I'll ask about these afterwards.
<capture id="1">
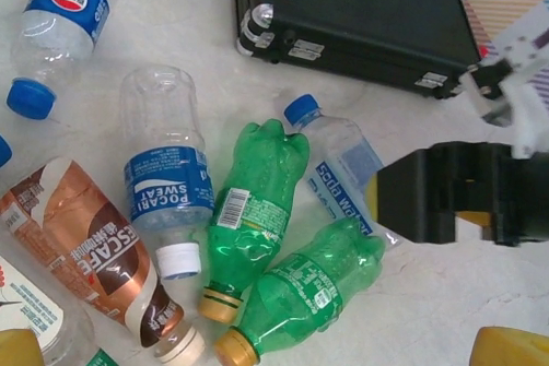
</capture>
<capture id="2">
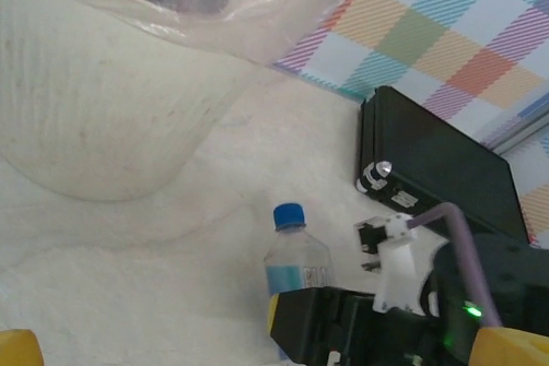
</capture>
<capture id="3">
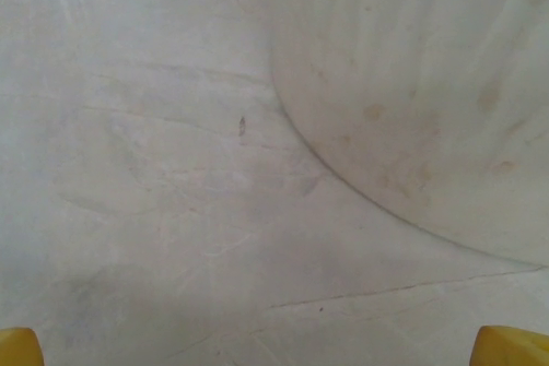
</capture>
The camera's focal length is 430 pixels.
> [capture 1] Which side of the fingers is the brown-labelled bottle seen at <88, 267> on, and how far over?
Something like 10.1 centimetres left.
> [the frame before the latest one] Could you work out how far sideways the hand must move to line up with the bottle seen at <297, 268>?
That's 4.2 centimetres right.
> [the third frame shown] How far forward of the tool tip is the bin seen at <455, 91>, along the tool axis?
About 3.8 centimetres.
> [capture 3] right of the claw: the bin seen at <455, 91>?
Yes.
